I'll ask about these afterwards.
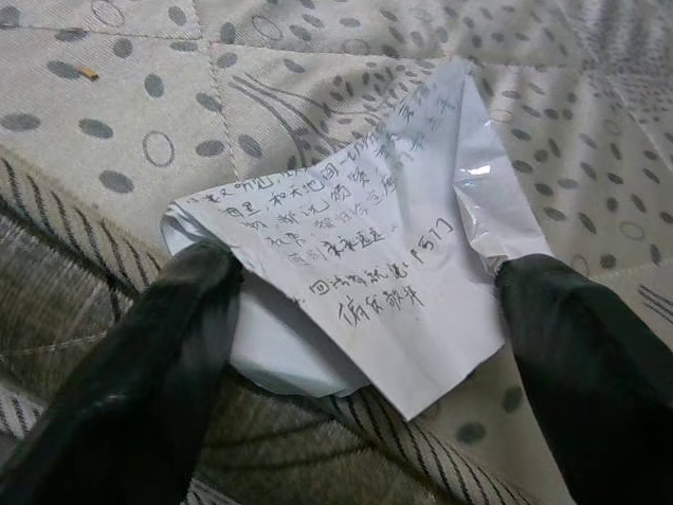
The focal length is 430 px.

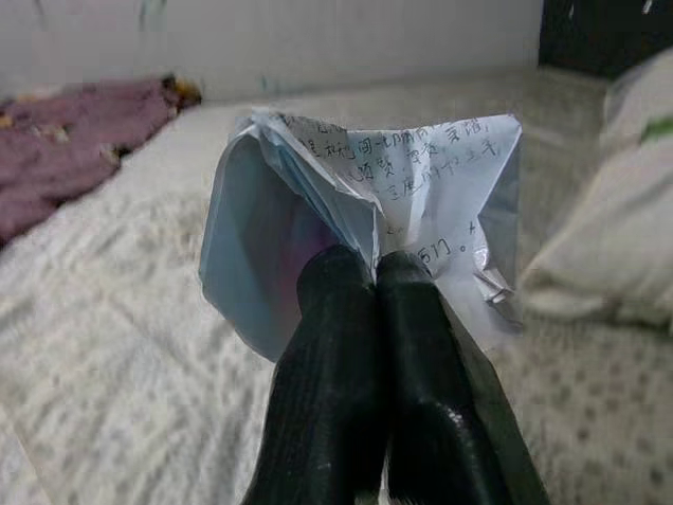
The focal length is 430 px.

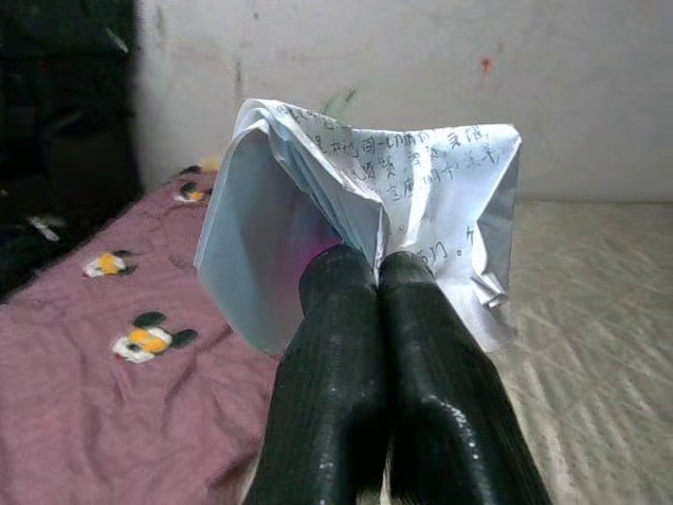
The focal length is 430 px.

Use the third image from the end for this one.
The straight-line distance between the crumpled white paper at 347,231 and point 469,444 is 5.9 centimeters.
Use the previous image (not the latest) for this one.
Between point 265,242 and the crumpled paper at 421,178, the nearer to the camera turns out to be point 265,242.
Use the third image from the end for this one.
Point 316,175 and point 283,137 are 1.8 centimeters apart.
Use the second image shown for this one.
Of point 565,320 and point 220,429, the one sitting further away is point 565,320.
